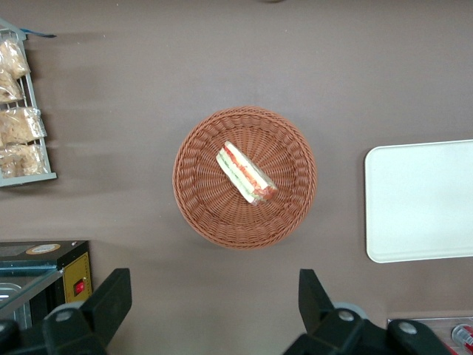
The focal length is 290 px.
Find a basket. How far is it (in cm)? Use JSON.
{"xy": [199, 211], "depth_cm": 62.5}
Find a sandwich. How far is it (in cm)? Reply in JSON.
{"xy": [246, 173], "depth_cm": 54.5}
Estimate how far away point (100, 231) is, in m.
0.657
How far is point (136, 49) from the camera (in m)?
0.609
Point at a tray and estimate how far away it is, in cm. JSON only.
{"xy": [421, 200], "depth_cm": 64.2}
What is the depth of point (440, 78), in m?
0.612
